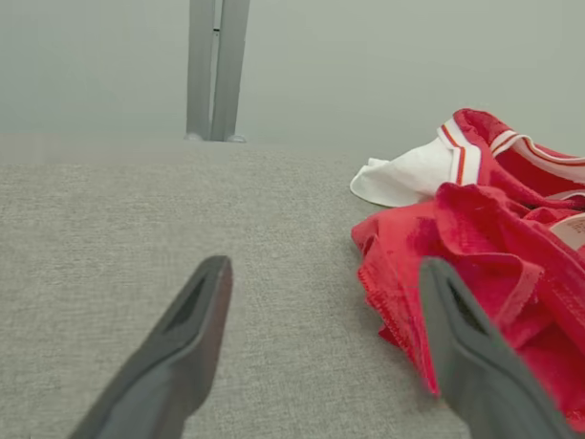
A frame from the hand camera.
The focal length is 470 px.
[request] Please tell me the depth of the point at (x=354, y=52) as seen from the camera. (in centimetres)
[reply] about 73.6cm
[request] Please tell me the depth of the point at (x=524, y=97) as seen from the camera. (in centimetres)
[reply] about 88.4cm
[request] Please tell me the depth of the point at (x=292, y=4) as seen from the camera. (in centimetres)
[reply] about 67.3cm
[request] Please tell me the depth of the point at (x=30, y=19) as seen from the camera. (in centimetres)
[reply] about 59.2cm
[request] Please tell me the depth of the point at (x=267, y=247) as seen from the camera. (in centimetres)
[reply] about 28.4cm
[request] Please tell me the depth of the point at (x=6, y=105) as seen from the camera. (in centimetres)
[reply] about 63.6cm
